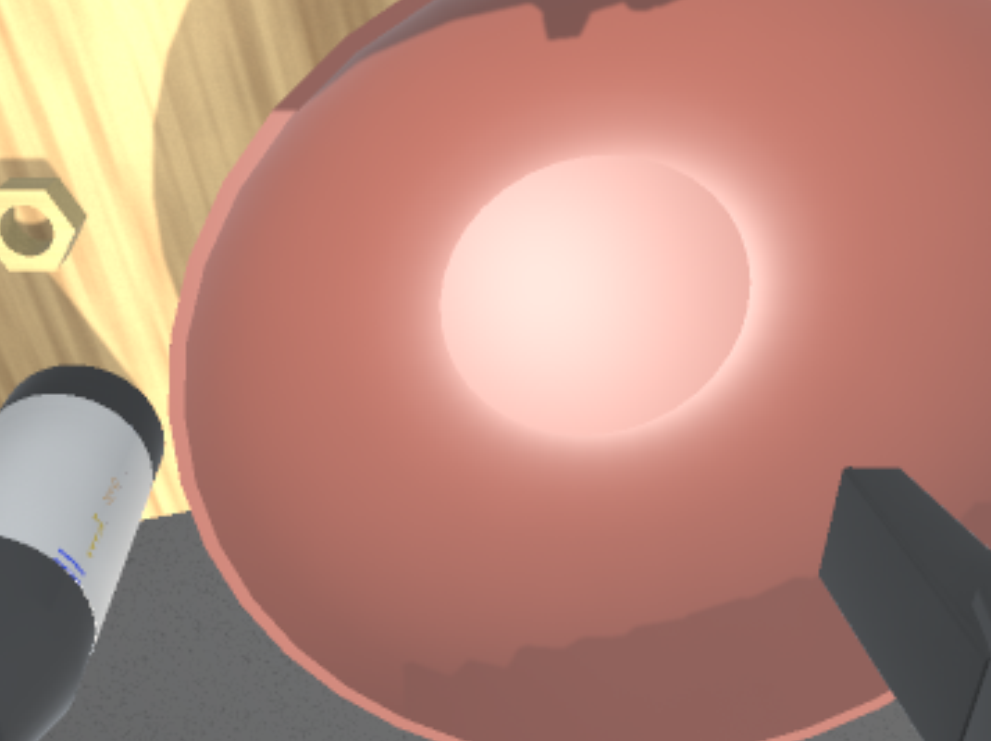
the nut located at <20, 242> lateral offset from jaws	left: 85 millimetres
fingertip-to-spot at pixel <273, 364> lateral offset	left: 24 millimetres
range to the bottle located at <12, 589> from gripper tips	92 millimetres
TCP lateral offset to the bowl located at <653, 326>	right: 65 millimetres
the spot at pixel <229, 492> horizontal side vs hand	left
fingertip plane to the nut located at <20, 242>	115 millimetres
